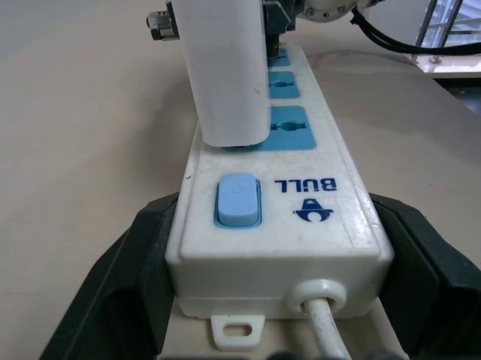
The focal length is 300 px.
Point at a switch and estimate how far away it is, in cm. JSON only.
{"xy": [238, 198], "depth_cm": 7.9}
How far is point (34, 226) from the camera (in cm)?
12.3
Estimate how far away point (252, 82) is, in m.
0.085
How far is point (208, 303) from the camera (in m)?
0.082
